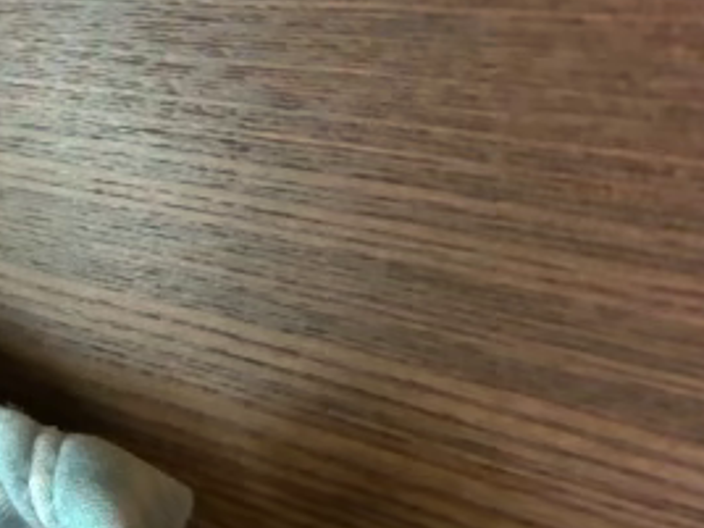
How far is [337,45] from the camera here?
0.122 meters

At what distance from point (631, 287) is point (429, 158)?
2.9 centimetres

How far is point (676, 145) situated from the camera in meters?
0.110

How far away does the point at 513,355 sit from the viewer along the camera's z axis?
0.117 meters

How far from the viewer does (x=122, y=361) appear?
0.441 feet

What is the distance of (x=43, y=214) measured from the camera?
138 mm

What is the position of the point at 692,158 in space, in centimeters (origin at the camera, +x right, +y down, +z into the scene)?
(3.8, -1.2, 11.0)

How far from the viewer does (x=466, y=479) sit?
11.9 centimetres

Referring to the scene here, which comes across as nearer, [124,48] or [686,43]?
[686,43]

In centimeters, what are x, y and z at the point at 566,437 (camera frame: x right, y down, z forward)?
(2.6, 2.2, 11.6)

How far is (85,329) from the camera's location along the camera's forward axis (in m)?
0.136

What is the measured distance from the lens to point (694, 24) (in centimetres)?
10.9

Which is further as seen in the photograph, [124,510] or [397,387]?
[397,387]

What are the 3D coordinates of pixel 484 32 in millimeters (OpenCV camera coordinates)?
(16, -29, 116)

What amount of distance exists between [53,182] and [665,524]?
10.0cm

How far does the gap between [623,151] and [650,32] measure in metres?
0.014

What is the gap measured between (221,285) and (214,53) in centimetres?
3.5

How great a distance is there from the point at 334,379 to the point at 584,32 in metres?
0.055

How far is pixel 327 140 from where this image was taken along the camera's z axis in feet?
0.402

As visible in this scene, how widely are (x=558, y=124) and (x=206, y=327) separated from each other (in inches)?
2.22

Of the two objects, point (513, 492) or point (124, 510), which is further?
point (513, 492)
